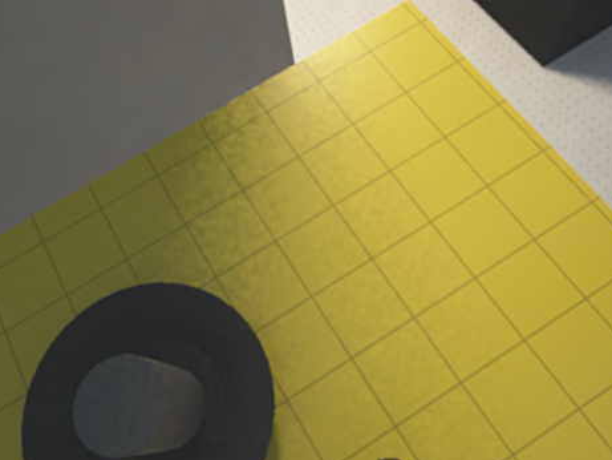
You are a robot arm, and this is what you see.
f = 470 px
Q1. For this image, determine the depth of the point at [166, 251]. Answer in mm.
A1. From where the picture was taken, the point at [166, 251] is about 368 millimetres away.

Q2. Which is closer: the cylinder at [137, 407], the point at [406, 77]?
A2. Comparing the cylinder at [137, 407] and the point at [406, 77], the smaller distance from the camera belongs to the cylinder at [137, 407].

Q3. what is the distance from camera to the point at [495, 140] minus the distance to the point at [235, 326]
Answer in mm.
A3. Behind the point at [235, 326], at a greater camera distance, sits the point at [495, 140], by 54 millimetres.

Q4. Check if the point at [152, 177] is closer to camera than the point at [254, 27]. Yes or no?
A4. yes

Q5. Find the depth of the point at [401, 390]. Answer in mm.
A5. From the viewpoint of this photo, the point at [401, 390] is 309 millimetres away.

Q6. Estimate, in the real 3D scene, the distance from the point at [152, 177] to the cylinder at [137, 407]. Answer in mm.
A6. The direct distance between the point at [152, 177] and the cylinder at [137, 407] works out to 202 millimetres.

